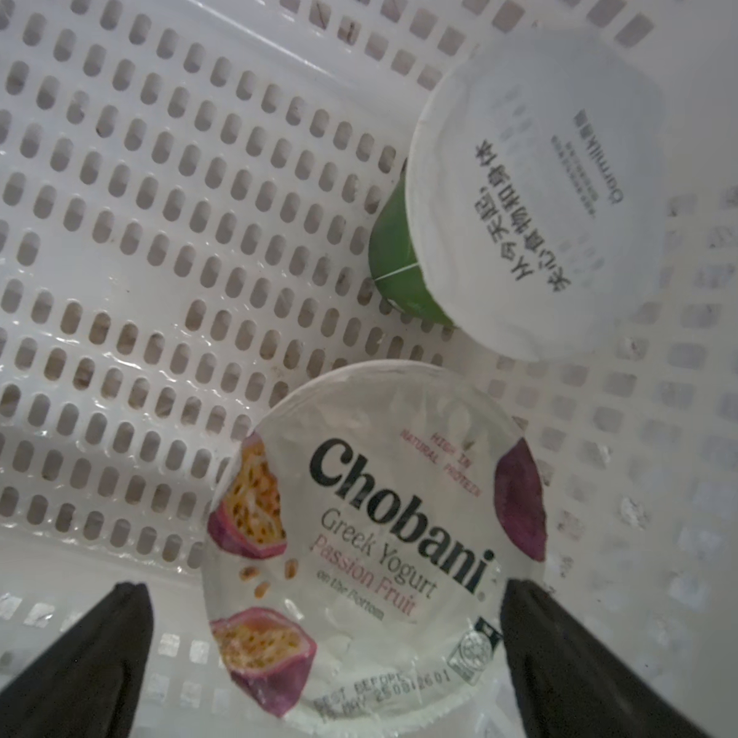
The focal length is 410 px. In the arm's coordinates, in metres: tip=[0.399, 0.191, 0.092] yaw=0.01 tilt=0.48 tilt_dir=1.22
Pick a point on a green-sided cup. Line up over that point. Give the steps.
Green-sided cup: at (515, 223)
Going straight down, the gripper lands at: (323, 578)
Gap right in the image ≈ 0.040 m
Gap up in the image ≈ 0.082 m
Image right, in the arm's axes = (cos(yaw), sin(yaw)) = (cos(0.01), sin(0.01)) = (1.000, 0.010)
Image up, in the arm's axes = (-sin(yaw), cos(yaw)) = (-0.010, 1.000)
Move = gap right × image right + gap up × image up = 0.040 × (1.000, 0.010) + 0.082 × (-0.010, 1.000) = (0.039, 0.082) m
Goal = tip + move = (0.399, 0.191) + (0.039, 0.082) = (0.438, 0.273) m
Length of the move = √(0.039² + 0.082²) = 0.091 m
Already lined up (within 0.02 m)? 0.091 ≥ 0.02, so no
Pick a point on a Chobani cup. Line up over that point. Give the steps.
Chobani cup: at (372, 543)
Going straight down, the gripper lands at: (323, 578)
Gap right in the image ≈ 0.012 m
Gap up in the image ≈ 0.008 m
Image right, in the arm's axes = (cos(yaw), sin(yaw)) = (cos(0.01), sin(0.01)) = (1.000, 0.010)
Image up, in the arm's axes = (-sin(yaw), cos(yaw)) = (-0.010, 1.000)
Move = gap right × image right + gap up × image up = 0.012 × (1.000, 0.010) + 0.008 × (-0.010, 1.000) = (0.012, 0.008) m
Goal = tip + move = (0.399, 0.191) + (0.012, 0.008) = (0.411, 0.199) m
Length of the move = √(0.012² + 0.008²) = 0.014 m
Already lined up (within 0.02 m)? 0.014 < 0.02, so yes
